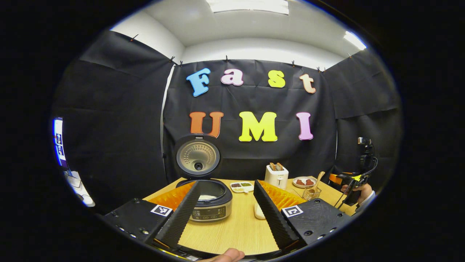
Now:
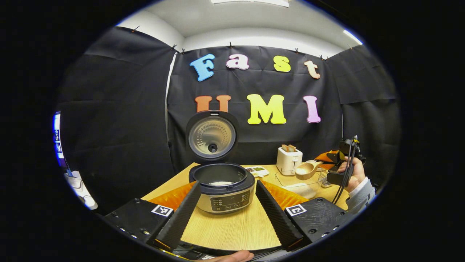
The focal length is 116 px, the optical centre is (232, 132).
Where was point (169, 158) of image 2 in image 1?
[163, 169]
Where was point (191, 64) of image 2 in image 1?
[188, 78]
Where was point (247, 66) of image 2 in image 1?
[241, 82]
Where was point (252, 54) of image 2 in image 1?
[247, 68]
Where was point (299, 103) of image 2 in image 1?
[291, 120]
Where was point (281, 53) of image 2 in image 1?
[277, 67]
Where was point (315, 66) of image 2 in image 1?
[311, 80]
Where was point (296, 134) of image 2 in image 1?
[287, 151]
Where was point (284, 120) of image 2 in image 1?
[275, 138]
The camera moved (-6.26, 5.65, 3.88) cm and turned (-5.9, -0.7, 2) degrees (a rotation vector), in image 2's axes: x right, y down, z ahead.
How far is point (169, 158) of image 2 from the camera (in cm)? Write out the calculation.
Same point in image 1: (163, 169)
Lens distortion: too large to triangulate
Depth ≈ 97.6 cm
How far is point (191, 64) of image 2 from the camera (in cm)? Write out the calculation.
Same point in image 1: (188, 78)
Lens distortion: too large to triangulate
Depth ≈ 98.6 cm
